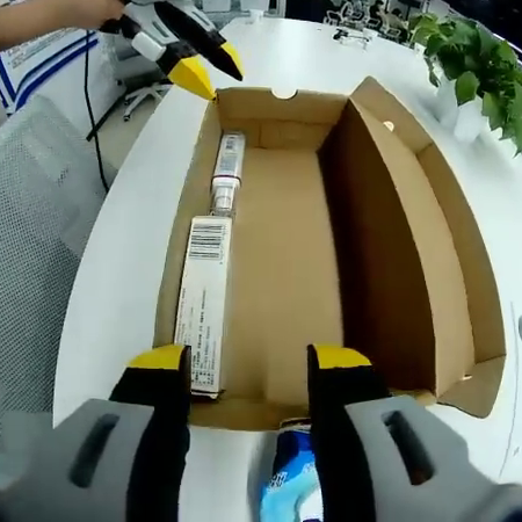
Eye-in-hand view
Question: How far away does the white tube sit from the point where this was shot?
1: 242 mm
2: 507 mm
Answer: 1

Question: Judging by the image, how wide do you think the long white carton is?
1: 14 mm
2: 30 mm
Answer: 2

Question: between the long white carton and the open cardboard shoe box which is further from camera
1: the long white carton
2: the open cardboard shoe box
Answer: 2

